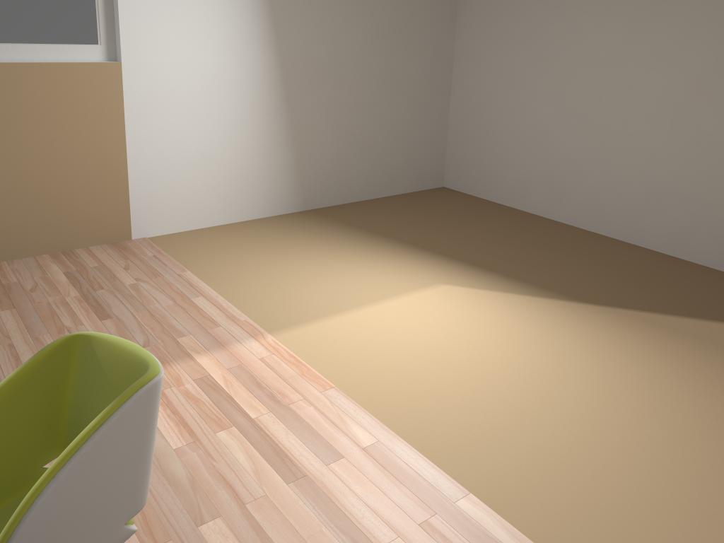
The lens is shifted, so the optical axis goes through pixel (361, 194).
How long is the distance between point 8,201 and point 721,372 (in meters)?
4.32

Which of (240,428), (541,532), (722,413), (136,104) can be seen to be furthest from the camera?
(136,104)

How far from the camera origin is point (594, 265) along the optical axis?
452cm

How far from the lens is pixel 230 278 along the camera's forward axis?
13.3ft

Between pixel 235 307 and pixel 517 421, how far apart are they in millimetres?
1722

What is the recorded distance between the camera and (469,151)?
6299mm

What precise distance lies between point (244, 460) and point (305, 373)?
648mm

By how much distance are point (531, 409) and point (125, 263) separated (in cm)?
280

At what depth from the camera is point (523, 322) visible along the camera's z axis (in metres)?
3.58

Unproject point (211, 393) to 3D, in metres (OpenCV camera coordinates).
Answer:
(-0.67, 0.89, 2.77)

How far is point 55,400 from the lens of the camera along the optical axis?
5.23ft

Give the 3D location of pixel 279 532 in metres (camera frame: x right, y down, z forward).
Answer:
(-0.27, 1.10, 2.02)

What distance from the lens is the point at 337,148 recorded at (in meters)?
5.66

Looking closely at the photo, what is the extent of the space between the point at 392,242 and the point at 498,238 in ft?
2.92

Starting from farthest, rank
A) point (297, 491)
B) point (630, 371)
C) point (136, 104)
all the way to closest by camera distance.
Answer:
1. point (136, 104)
2. point (630, 371)
3. point (297, 491)

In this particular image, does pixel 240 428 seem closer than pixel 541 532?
No

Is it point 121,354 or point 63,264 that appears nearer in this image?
point 121,354

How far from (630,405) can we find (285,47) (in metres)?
3.64

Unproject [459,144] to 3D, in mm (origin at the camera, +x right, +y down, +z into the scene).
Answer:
(999, -513, 6394)

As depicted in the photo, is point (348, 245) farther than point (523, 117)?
No

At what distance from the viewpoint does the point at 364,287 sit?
398 centimetres

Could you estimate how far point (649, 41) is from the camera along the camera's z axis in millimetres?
4713

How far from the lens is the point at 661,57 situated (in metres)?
4.66
